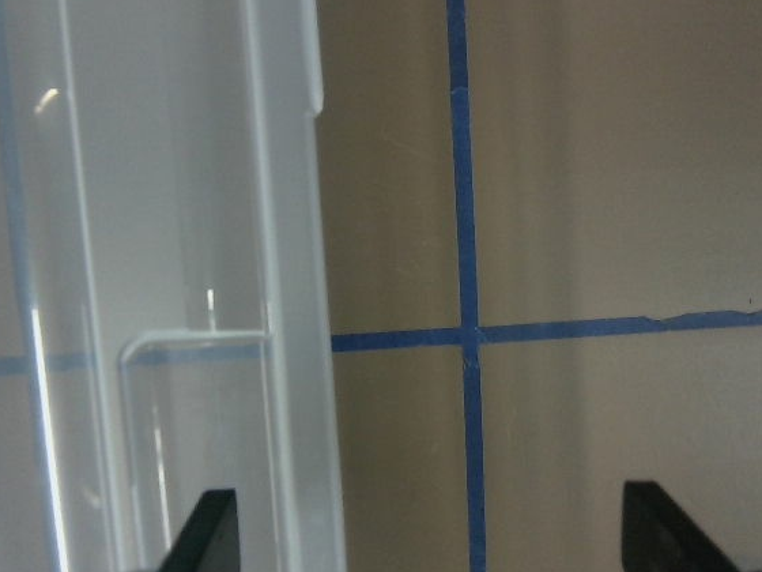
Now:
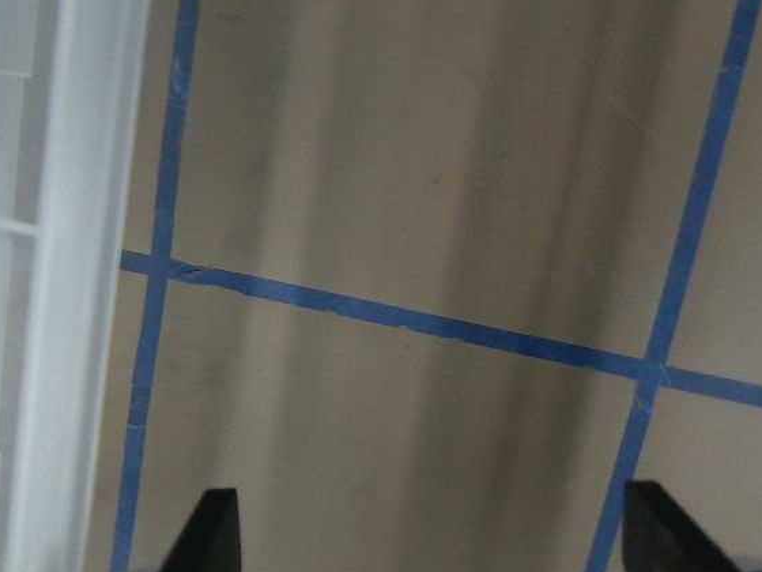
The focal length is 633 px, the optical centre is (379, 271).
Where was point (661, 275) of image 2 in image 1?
[454, 258]
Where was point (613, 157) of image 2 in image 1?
[390, 176]
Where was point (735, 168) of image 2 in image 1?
[482, 162]
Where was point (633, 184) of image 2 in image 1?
[411, 193]
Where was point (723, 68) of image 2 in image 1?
[451, 91]
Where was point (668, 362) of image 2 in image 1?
[480, 324]
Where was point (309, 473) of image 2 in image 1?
hidden
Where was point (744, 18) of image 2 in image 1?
[455, 50]
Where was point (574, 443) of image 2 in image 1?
[429, 410]
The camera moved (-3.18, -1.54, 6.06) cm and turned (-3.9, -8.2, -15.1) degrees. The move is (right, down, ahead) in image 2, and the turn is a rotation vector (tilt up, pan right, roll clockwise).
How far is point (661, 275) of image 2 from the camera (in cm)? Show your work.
Same point in image 1: (454, 258)
Lens distortion: small
Without the rotation = (454, 258) rotated by (3.9, 8.2, 15.1) degrees = (554, 247)
Parallax in x = 554 - 661 = -107 px
Pixels from centre = 554 - 379 = 175 px
Depth = (focal length * move right - pixels from centre * move ahead) / parallax = (633 * (-3.18) - 175 * 6.06) / (-107) = (-2012.94 - 1060.5) / (-107) = -3073.44 / (-107) = 28.7 cm
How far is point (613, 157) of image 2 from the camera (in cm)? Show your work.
Same point in image 1: (390, 176)
Lens distortion: small
Without the rotation = (390, 176) rotated by (3.9, 8.2, 15.1) degrees = (512, 148)
Parallax in x = 512 - 613 = -101 px
Pixels from centre = 512 - 379 = 133 px
Depth = (focal length * move right - pixels from centre * move ahead) / parallax = (633 * (-3.18) - 133 * 6.06) / (-101) = (-2012.94 - 805.98) / (-101) = -2818.92 / (-101) = 27.9 cm
